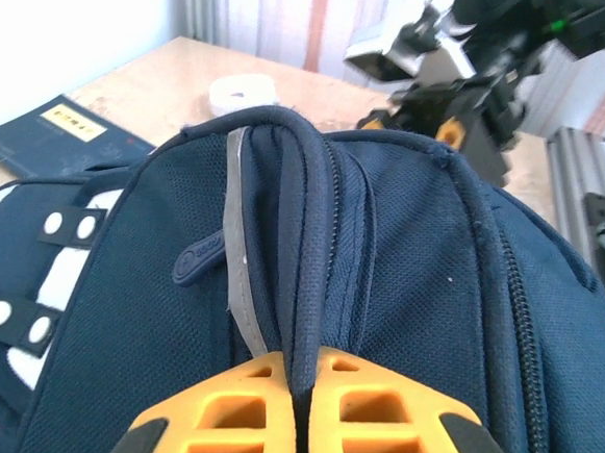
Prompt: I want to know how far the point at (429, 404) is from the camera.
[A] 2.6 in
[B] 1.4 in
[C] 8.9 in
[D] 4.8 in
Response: A

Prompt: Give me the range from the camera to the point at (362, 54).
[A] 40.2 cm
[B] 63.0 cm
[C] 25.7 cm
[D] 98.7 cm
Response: C

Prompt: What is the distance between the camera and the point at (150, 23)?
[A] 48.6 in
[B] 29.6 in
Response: B

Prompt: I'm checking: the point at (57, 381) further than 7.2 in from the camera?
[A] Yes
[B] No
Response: B

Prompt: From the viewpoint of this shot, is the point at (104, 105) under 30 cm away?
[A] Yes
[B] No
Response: B

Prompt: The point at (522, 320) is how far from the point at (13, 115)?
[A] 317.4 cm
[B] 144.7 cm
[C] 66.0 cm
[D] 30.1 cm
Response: C

